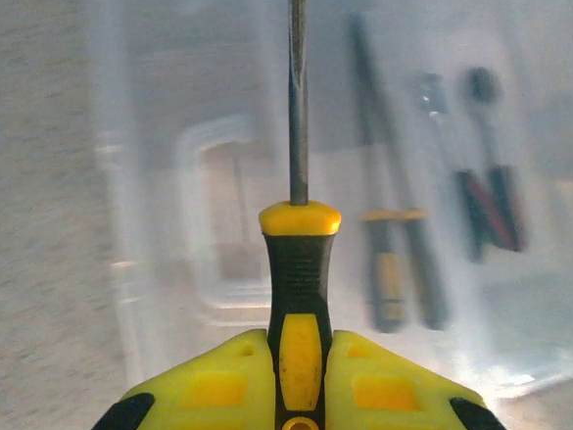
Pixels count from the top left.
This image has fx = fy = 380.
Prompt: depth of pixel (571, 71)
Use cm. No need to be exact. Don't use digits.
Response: Thirty-three centimetres

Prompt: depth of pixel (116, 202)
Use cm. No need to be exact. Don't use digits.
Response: Twenty-five centimetres

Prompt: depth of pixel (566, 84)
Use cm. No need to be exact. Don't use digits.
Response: Thirty-three centimetres

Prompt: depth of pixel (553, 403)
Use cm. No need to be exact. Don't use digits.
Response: Twenty-nine centimetres

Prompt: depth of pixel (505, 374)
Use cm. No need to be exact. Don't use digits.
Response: Twenty-eight centimetres

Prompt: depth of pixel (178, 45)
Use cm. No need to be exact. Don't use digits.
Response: Twenty-seven centimetres

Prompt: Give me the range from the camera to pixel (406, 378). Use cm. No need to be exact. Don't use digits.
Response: Seven centimetres

